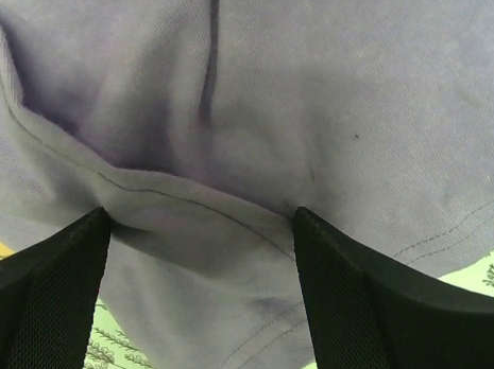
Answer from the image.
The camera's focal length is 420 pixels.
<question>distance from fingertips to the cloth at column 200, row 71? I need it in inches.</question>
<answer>about 2.1 in</answer>
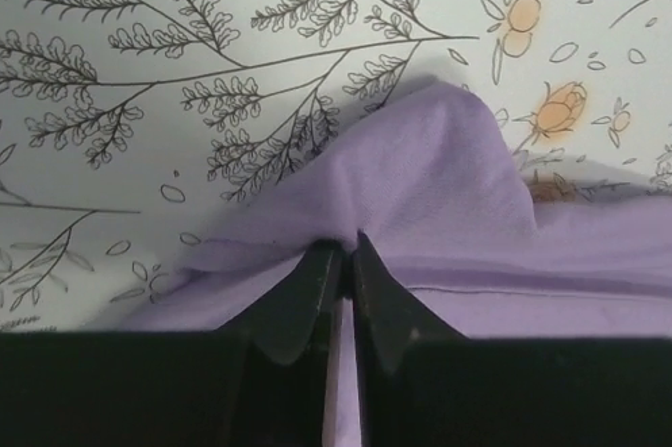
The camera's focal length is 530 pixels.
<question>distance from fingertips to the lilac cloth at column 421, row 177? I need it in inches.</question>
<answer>about 1.1 in</answer>
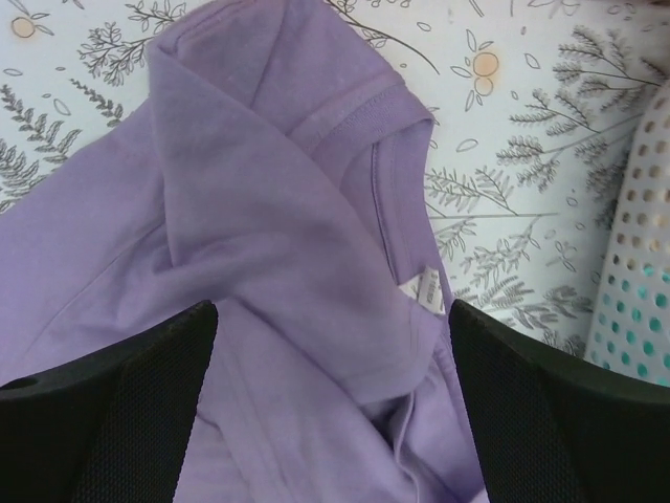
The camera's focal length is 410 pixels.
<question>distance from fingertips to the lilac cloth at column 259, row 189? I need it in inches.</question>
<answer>about 2.4 in</answer>
